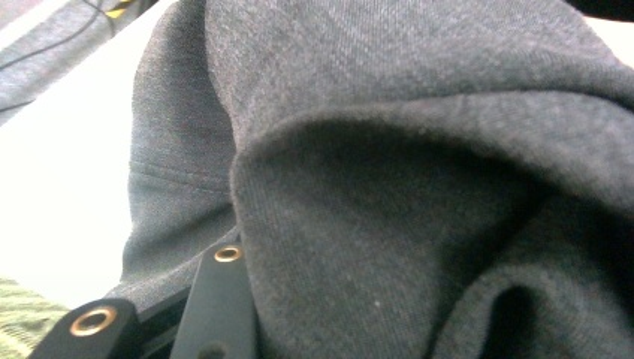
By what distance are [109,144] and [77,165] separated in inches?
1.61

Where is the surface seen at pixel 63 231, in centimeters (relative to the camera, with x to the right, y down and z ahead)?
(-26.3, 5.3, 33.3)

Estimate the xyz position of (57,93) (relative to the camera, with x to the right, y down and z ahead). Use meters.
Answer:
(-0.329, -0.109, 0.407)

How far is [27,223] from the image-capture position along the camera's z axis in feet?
1.093

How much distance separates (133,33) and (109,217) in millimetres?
288

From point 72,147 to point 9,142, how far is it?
0.224 ft

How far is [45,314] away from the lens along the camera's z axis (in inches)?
11.02

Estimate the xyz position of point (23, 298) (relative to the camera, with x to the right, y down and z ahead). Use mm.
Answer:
(-263, 106, 289)

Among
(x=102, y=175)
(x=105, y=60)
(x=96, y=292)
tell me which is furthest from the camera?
(x=105, y=60)

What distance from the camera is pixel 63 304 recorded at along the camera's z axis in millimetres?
303

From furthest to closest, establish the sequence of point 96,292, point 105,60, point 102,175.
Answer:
point 105,60, point 102,175, point 96,292

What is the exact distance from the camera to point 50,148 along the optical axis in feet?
1.221

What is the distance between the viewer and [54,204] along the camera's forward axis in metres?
0.344

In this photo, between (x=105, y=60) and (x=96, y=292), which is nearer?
(x=96, y=292)

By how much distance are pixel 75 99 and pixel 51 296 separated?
24.1 cm

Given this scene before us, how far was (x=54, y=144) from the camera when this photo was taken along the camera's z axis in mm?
375

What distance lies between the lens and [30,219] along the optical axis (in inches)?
13.20

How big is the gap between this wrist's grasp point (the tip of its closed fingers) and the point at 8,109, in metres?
0.483

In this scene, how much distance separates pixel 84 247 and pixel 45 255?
0.035 m

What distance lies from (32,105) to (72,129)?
65mm

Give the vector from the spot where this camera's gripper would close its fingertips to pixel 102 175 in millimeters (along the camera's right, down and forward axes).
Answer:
(-252, -12, 250)

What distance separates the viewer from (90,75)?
42.7 centimetres

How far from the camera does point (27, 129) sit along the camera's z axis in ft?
1.250

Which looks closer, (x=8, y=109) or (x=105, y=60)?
(x=8, y=109)

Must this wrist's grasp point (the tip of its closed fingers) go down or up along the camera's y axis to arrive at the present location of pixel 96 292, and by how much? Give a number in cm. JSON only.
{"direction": "down", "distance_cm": 10.2}
